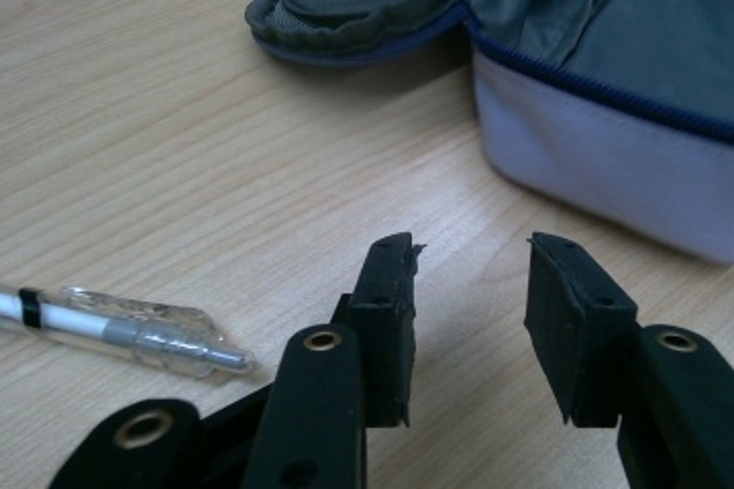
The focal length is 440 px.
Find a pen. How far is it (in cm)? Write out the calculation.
Position in the image: (127, 331)
Opposite edges: (116, 355), (131, 300)
Apparent size = sqrt((131 - 116)^2 + (355 - 300)^2) = 57 px
True size ≈ 1.5 cm
Depth = focal length * true size / apparent size = 440 * 1.5 / 57 = 11.6 cm
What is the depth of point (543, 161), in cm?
14.6
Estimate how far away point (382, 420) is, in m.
0.077
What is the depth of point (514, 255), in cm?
13.8
